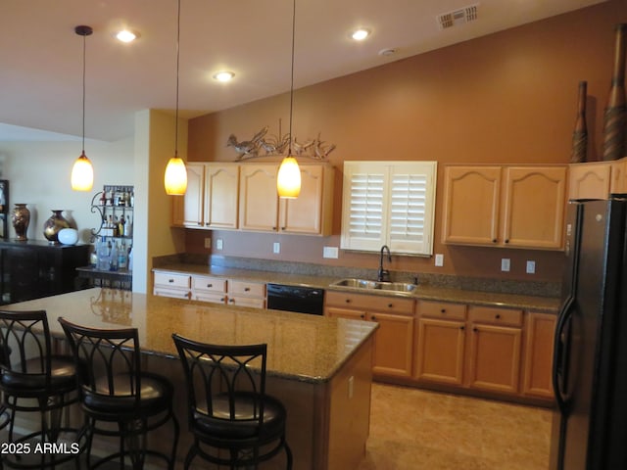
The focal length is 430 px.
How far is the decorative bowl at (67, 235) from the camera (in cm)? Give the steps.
Opposite edges: (57, 236), (78, 236)
Real span ~ 29.6 cm
Span in the image = 78 - 57 = 21 px
Distance from the camera = focal length * real span / span in the image = 430 * 29.6 / 21 = 606.1 cm
